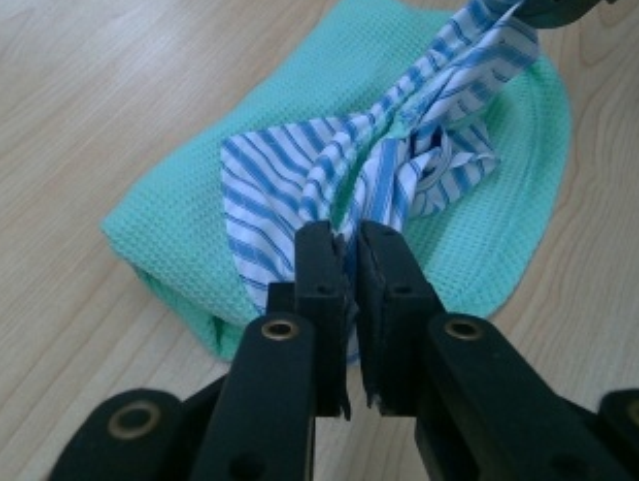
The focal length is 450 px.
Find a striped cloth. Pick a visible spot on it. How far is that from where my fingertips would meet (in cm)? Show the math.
Where the fingertips would meet: at (335, 263), depth ≈ 11.4 cm
Striped cloth: at (380, 166), depth ≈ 13.8 cm
Ahead = object depth − fingertip depth = 13.8 − 11.4 = 2.4 cm
Right of the fingertips ≈ 1.6 cm
Down from the fingertips ≈ -2.8 cm
Total distance = √(ahead² + right² + down²) = √(2.4² + 1.6² + (-2.8)²) = 4.0 cm
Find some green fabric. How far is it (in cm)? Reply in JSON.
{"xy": [475, 242], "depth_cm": 16.4}
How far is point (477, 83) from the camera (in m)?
0.137
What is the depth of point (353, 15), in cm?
19.8
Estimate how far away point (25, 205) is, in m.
0.191
